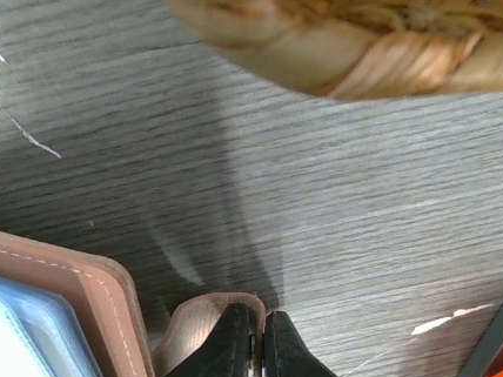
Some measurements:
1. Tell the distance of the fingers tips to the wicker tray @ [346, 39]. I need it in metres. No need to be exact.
0.12 metres
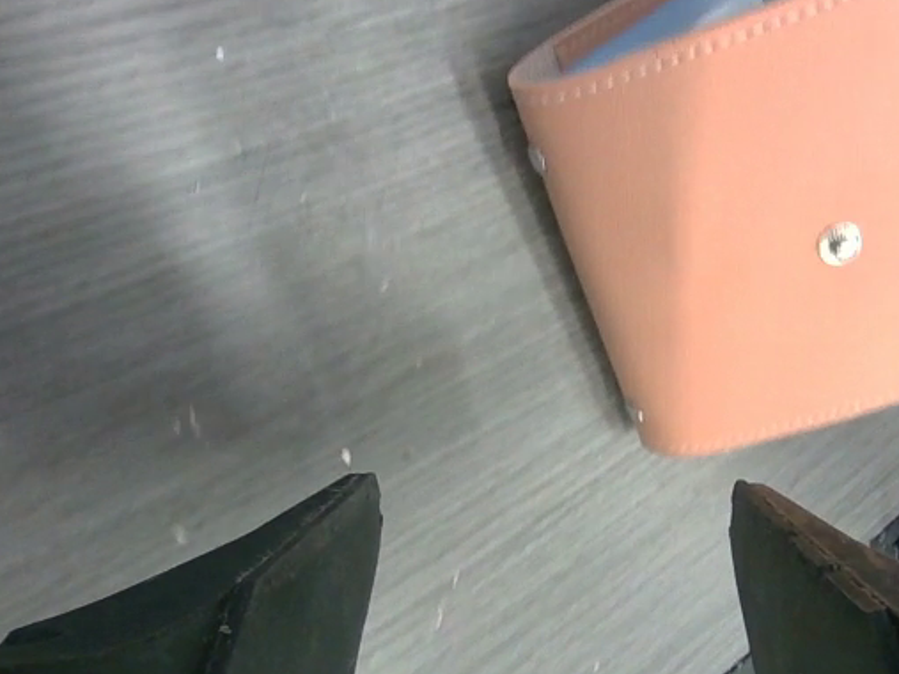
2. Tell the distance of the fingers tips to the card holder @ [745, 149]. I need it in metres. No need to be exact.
0.08 metres
